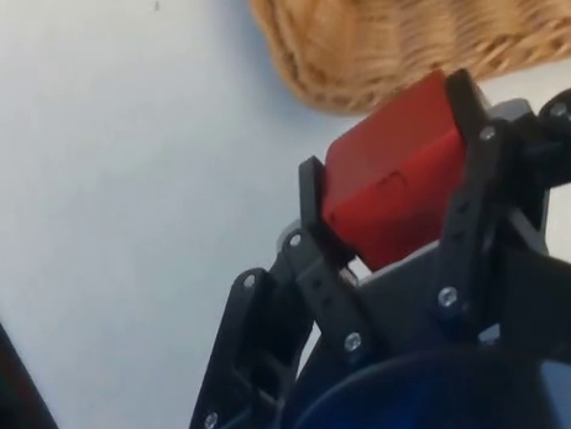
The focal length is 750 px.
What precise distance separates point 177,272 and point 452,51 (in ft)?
0.711

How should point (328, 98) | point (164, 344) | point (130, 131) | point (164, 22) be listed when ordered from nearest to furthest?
1. point (328, 98)
2. point (164, 22)
3. point (130, 131)
4. point (164, 344)

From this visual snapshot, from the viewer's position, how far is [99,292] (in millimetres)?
476

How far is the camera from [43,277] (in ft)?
1.555

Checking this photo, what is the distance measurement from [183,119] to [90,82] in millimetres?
53

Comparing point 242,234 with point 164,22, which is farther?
point 242,234

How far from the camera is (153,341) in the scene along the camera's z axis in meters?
0.492

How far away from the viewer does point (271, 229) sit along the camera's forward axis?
0.447 meters

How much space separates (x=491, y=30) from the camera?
34.2cm

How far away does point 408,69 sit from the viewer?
0.347m

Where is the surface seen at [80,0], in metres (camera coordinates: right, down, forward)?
(-0.105, -0.109, 0.393)

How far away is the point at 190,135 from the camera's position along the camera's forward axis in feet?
1.387

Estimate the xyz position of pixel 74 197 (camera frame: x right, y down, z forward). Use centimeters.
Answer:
(-12.5, -1.0, 44.6)

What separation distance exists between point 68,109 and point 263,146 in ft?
0.360

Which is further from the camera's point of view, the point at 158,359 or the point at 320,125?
the point at 158,359

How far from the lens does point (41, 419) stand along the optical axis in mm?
1592

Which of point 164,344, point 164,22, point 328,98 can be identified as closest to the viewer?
point 328,98

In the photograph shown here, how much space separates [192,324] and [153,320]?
2.5 cm

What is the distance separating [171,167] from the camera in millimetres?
433

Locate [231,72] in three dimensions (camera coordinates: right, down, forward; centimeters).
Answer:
(-2.9, -7.6, 40.5)

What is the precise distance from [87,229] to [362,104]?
0.199m

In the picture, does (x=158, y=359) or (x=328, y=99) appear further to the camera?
(x=158, y=359)

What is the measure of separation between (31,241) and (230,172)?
0.134 metres
